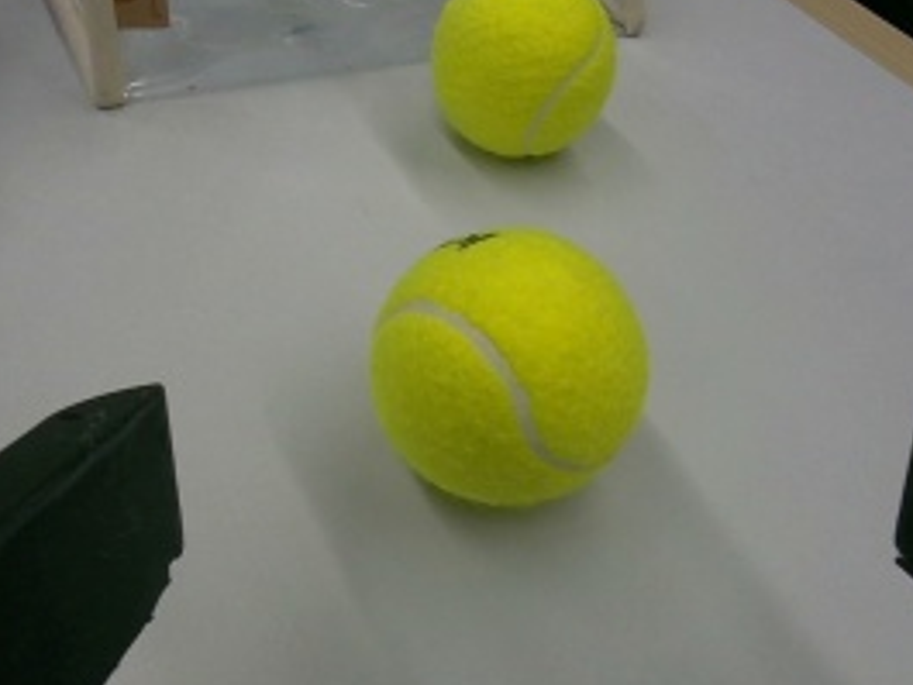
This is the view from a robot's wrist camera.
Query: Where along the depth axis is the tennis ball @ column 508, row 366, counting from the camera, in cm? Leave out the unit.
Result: 15.2
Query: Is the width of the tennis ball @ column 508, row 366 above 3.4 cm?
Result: yes
